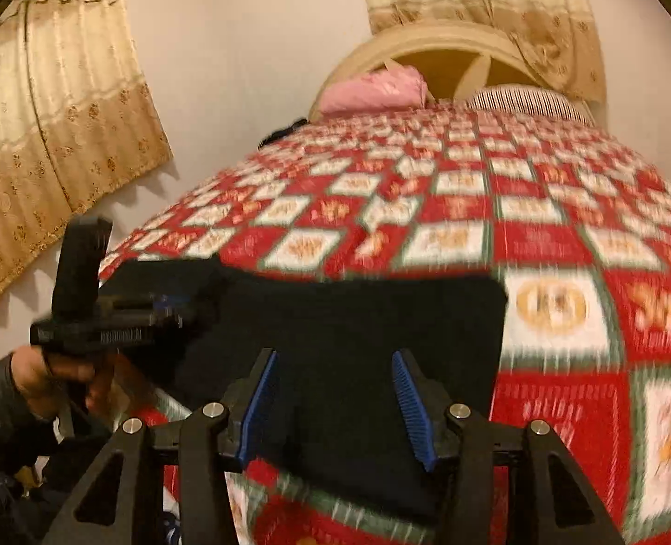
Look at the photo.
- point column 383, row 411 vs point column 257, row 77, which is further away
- Point column 257, row 77.
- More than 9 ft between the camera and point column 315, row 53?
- No.
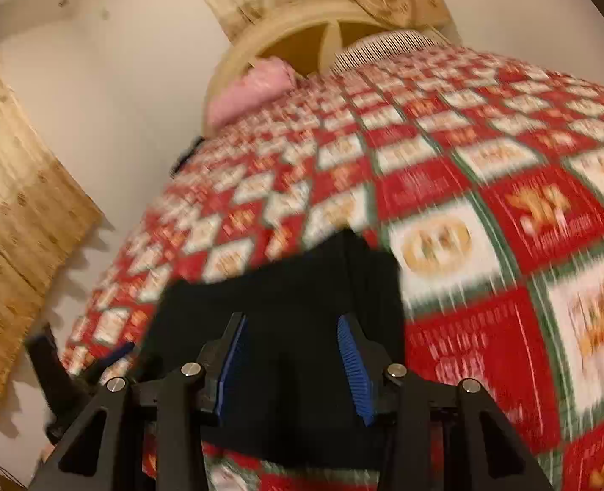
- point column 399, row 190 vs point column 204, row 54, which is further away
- Point column 204, row 54.
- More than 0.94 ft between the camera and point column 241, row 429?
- No.
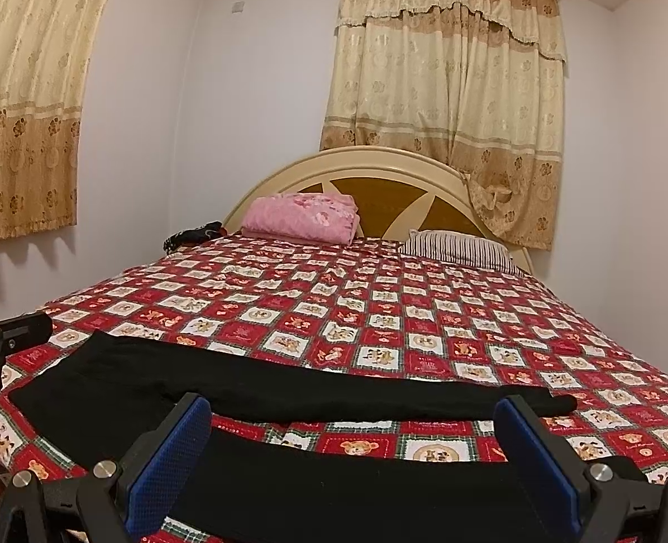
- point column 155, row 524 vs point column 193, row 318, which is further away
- Point column 193, row 318.
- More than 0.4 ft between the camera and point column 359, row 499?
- Yes.
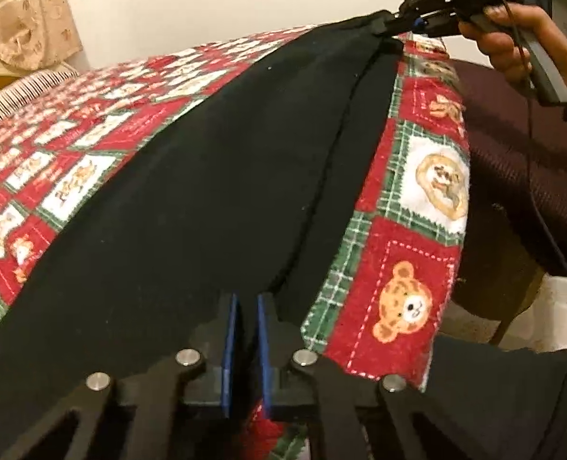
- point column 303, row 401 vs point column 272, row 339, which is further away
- Point column 272, row 339.
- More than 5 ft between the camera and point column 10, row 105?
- No.
